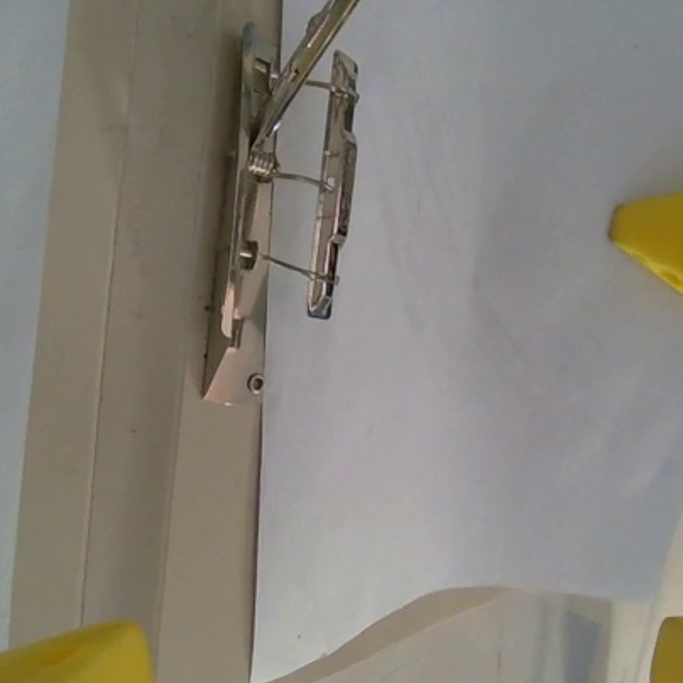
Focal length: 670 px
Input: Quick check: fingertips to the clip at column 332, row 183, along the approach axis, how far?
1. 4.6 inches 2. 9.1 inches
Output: 1. 4.6 inches
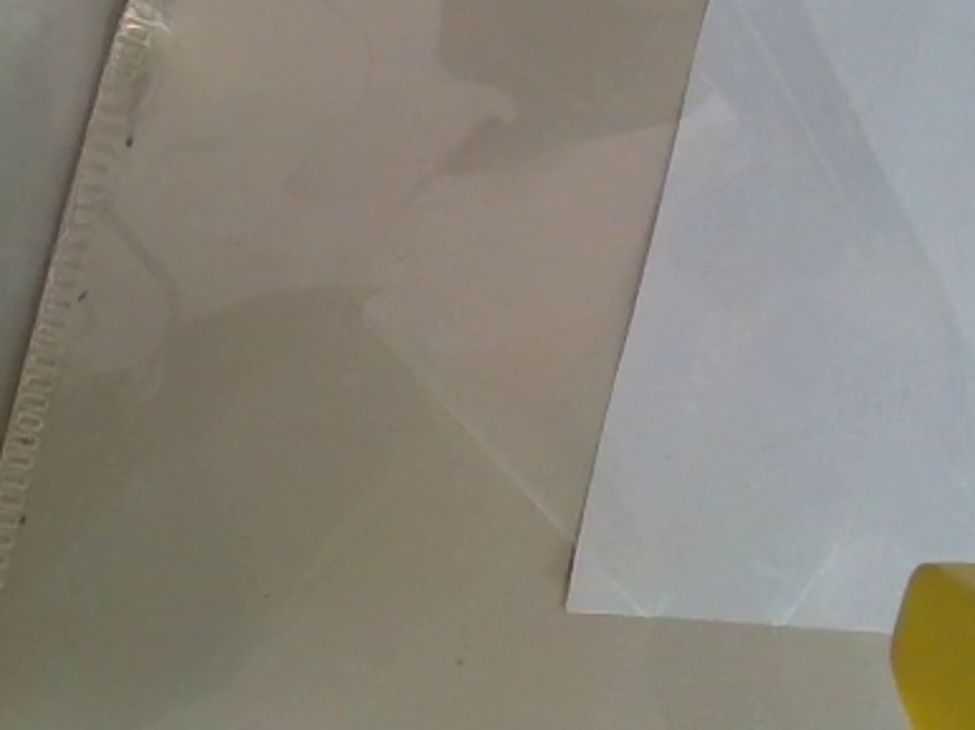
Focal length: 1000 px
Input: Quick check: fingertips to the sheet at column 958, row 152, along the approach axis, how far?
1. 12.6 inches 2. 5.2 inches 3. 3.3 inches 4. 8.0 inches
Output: 3. 3.3 inches
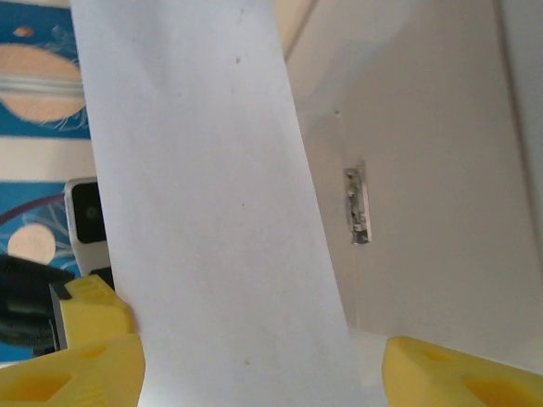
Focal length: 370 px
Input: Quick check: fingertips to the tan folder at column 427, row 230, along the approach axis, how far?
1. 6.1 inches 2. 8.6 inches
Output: 2. 8.6 inches
